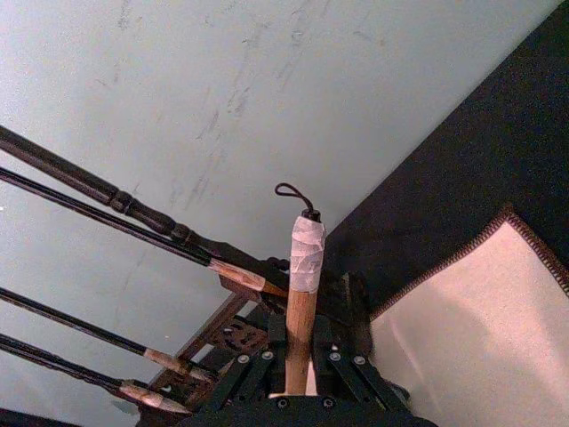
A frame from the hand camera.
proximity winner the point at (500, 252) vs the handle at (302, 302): The handle at (302, 302).
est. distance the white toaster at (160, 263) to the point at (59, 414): White toaster not found.
